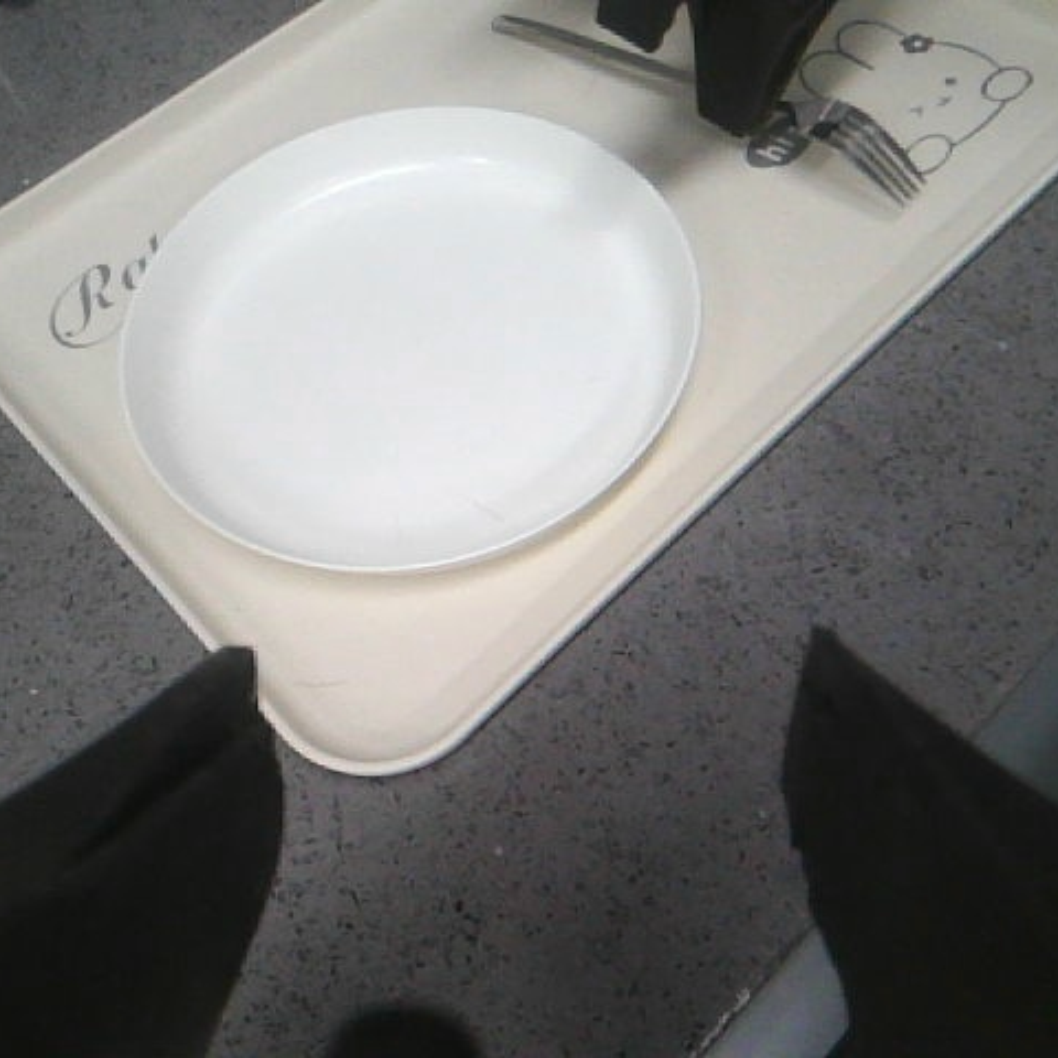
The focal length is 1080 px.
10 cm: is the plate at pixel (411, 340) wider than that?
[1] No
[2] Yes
2
